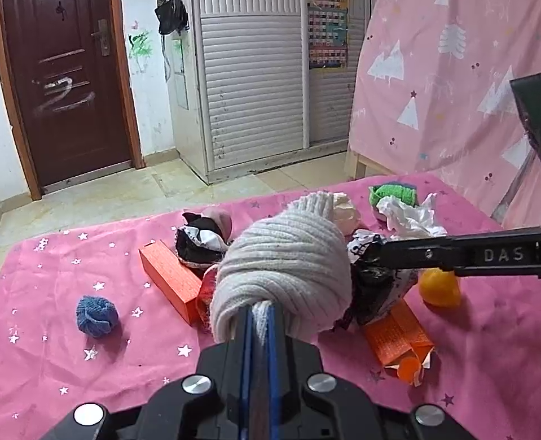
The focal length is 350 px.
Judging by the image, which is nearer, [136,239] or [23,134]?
[136,239]

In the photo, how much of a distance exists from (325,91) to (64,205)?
197.9 cm

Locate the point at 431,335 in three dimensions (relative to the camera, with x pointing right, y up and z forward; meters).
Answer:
(0.124, -0.087, 0.234)

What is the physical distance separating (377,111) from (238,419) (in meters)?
1.791

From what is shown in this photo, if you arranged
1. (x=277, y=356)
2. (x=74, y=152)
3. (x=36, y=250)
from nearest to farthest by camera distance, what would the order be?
1. (x=277, y=356)
2. (x=36, y=250)
3. (x=74, y=152)

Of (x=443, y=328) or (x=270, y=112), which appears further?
(x=270, y=112)

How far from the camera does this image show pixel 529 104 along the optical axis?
134 millimetres

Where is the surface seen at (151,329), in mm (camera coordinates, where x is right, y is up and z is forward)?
(-92, -85, 249)

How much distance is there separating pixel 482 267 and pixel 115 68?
2524mm

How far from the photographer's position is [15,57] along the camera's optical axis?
1.667m

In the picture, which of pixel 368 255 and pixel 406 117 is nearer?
pixel 368 255

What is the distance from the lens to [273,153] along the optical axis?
2.328m

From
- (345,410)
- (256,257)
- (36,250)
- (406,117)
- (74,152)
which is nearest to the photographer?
(345,410)

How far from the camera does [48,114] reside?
1.984 m

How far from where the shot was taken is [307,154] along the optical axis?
2.448 metres

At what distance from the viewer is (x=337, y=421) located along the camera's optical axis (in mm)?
64

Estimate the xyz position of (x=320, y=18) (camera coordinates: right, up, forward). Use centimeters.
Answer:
(34.9, 136.3, 205.5)

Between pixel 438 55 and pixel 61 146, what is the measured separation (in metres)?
2.406

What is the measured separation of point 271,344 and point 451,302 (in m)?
0.211

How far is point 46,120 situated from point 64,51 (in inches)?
19.53

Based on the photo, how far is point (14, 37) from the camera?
1601mm

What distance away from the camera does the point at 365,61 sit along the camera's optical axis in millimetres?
1652

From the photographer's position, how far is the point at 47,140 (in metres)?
2.052
